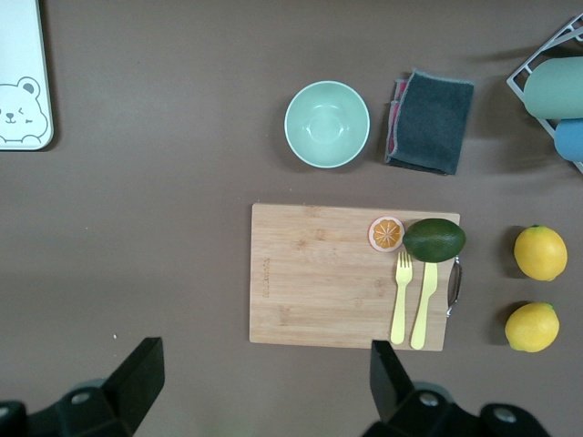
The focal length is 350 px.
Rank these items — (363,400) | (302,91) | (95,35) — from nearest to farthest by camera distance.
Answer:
(302,91) < (95,35) < (363,400)

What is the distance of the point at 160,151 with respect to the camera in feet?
1.848

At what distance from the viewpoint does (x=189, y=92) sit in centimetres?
54.7

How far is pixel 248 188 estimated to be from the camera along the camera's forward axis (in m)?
0.569

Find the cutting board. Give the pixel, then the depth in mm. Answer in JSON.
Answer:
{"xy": [314, 274], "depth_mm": 575}

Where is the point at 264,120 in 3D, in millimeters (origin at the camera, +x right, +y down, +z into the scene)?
(-45, -155, 551)

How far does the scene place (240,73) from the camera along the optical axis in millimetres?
540

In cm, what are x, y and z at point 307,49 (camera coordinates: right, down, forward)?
(2.1, -25.9, 53.2)

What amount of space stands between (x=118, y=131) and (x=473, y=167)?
56.6 cm

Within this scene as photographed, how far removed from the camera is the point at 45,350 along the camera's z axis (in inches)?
24.58

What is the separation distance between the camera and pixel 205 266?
0.593 metres

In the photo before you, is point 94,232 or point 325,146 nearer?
point 325,146

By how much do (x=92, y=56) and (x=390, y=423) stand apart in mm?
641

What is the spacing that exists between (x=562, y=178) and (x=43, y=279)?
87.7 centimetres

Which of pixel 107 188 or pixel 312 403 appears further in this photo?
pixel 312 403

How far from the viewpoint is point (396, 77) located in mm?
536

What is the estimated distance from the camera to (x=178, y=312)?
60.8 cm

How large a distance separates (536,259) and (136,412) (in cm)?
58.8
